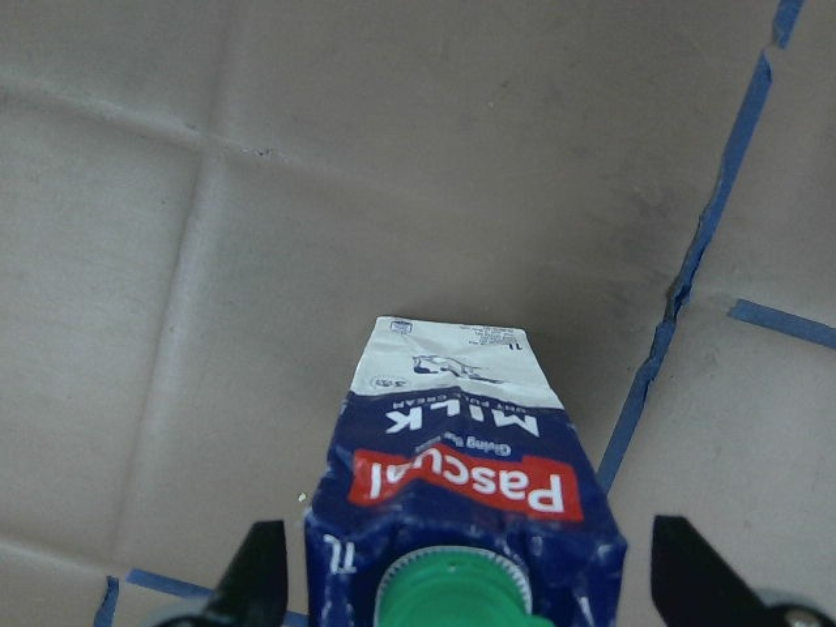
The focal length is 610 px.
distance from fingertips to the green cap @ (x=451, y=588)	0.04m.
